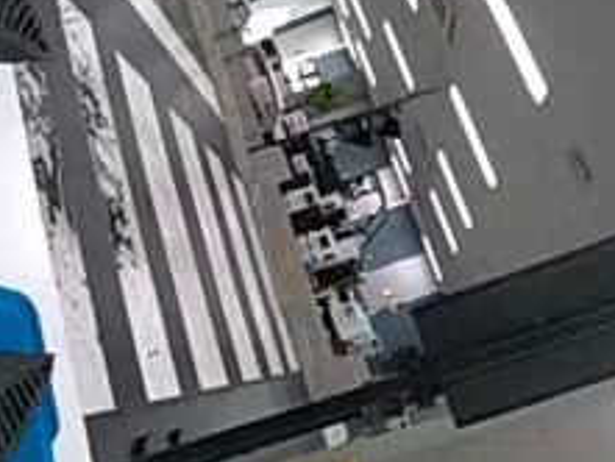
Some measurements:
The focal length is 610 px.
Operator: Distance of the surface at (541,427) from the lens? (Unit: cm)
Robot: ~224 cm
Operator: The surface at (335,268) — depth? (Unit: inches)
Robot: ~373 in
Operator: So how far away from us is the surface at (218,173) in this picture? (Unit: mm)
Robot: ~5841 mm
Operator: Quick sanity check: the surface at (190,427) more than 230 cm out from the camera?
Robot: Yes
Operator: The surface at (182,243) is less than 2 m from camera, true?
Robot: No
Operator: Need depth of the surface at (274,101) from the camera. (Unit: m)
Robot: ~8.13 m
